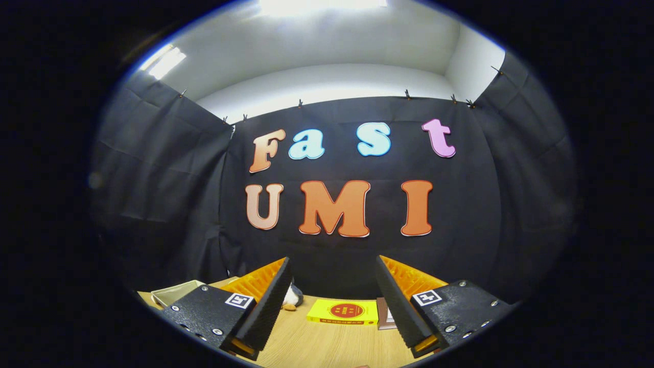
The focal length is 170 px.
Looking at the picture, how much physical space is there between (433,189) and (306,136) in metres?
0.82

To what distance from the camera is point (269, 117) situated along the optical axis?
116.3 cm

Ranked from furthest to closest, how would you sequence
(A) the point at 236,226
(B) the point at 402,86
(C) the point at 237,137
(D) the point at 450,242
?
(B) the point at 402,86
(C) the point at 237,137
(A) the point at 236,226
(D) the point at 450,242

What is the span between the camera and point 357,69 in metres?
1.65

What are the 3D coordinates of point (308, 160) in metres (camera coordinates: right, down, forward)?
(-0.135, -0.203, 0.958)

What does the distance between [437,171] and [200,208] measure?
5.066ft

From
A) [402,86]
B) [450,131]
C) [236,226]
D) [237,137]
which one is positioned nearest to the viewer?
[450,131]

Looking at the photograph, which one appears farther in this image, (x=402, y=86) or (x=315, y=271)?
(x=402, y=86)

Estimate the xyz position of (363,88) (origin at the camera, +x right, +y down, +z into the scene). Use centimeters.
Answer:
(35.5, -134.7, 155.8)

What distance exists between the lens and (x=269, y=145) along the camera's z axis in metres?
1.08

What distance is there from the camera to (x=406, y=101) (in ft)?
2.94

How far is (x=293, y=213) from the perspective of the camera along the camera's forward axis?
2.983ft

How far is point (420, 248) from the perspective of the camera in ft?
2.29

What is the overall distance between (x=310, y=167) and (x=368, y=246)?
1.898 feet

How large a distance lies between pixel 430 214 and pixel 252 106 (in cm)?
231.3

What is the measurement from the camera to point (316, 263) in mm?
806

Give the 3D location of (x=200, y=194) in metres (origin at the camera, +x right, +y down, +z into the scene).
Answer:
(-0.967, 0.037, 0.949)

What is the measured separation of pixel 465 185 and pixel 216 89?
3853 millimetres

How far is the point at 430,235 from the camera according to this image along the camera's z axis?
699mm

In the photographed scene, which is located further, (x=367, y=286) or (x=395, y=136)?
(x=395, y=136)

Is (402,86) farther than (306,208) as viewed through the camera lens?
Yes

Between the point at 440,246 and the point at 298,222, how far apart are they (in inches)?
30.30

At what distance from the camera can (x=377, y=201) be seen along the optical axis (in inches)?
31.51
